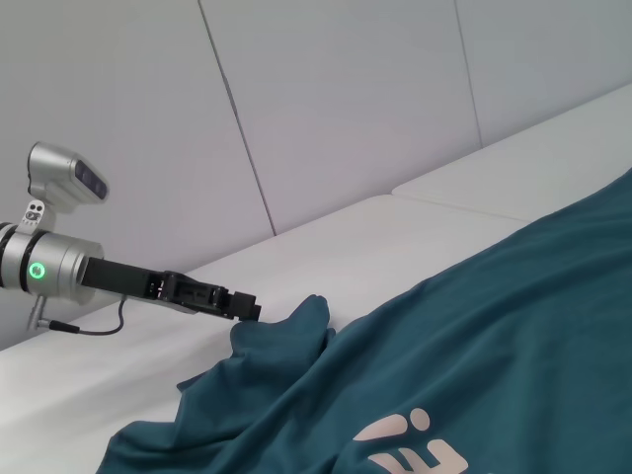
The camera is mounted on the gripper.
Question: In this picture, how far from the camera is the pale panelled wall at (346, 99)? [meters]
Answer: 0.884 m

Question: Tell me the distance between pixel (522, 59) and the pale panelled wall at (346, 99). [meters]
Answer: 0.333 m

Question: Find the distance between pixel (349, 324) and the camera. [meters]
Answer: 0.502 m

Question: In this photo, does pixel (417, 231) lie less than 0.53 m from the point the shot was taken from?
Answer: Nope

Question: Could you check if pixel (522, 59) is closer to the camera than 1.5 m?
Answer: Yep

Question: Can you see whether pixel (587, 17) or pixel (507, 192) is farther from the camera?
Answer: Pixel (587, 17)

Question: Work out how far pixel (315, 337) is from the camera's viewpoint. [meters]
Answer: 0.502 m

